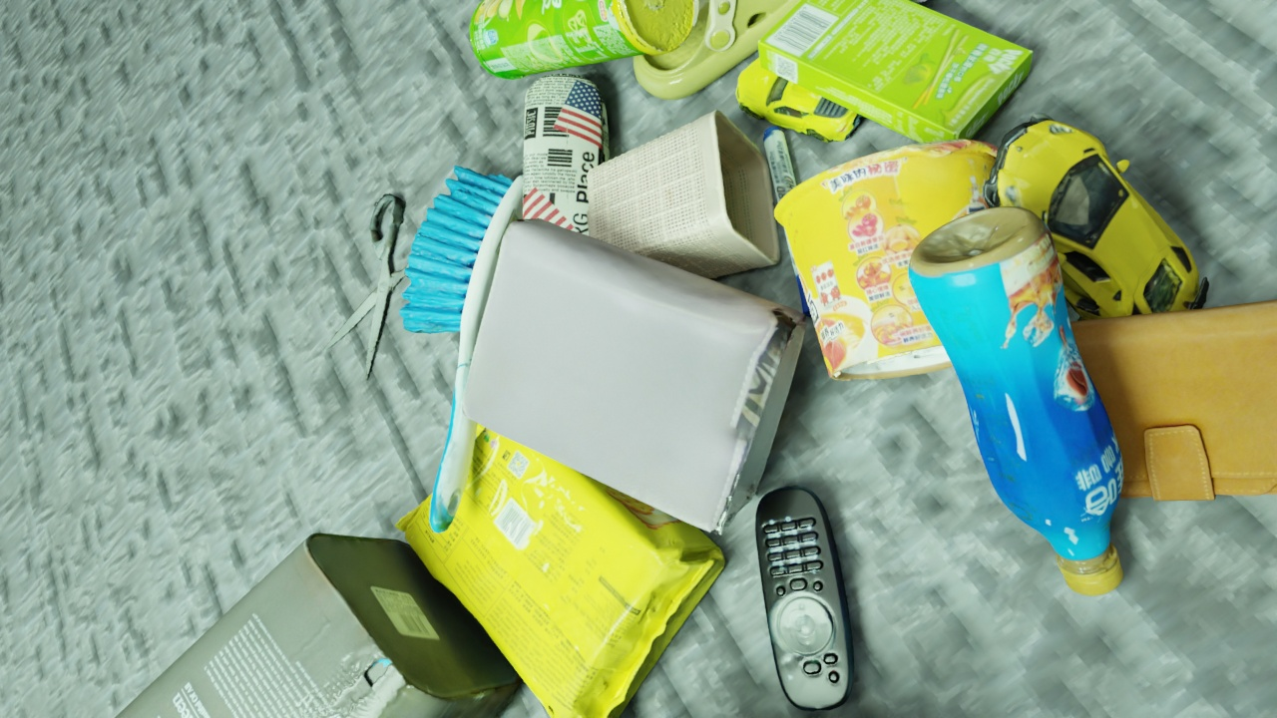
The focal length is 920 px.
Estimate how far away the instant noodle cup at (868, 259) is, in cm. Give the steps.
Opposite edges: (884, 150), (884, 378)
Real size ≈ 13.4 cm
Size in pixels = 378 - 150 = 228 px
Depth = focal length × real size / size in pixels = 920 × 13.4 / 228 = 54.1 cm
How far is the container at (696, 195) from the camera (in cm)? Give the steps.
Opposite edges: (587, 198), (773, 198)
Real size ≈ 13.2 cm
Size in pixels = 773 - 587 = 186 px
Depth = focal length × real size / size in pixels = 920 × 13.2 / 186 = 65.3 cm
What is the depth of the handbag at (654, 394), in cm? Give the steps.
Opposite edges: (478, 323), (776, 429)
Real size ≈ 20.6 cm
Size in pixels = √((776 - 478)² + (429 - 323)²) = 316 px
Depth = focal length × real size / size in pixels = 920 × 20.6 / 316 = 60.0 cm
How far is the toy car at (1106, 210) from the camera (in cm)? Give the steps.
Opposite edges: (1017, 126), (1169, 312)
Real size ≈ 12.8 cm
Size in pixels = √((1169 - 1017)² + (312 - 126)²) = 240 px
Depth = focal length × real size / size in pixels = 920 × 12.8 / 240 = 49.1 cm
